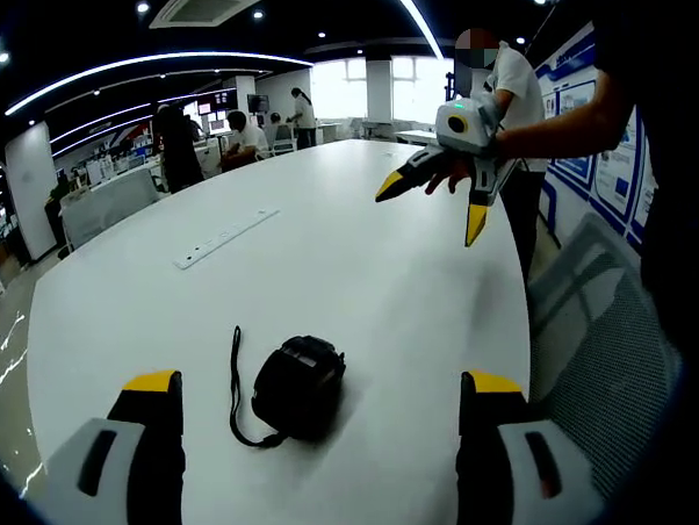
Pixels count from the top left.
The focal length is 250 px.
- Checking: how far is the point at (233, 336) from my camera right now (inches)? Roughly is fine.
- 11 inches
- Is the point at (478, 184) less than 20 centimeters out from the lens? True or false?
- False
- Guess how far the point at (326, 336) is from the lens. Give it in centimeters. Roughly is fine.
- 31 centimeters
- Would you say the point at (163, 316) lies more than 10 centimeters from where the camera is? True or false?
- True
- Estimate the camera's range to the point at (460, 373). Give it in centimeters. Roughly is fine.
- 25 centimeters
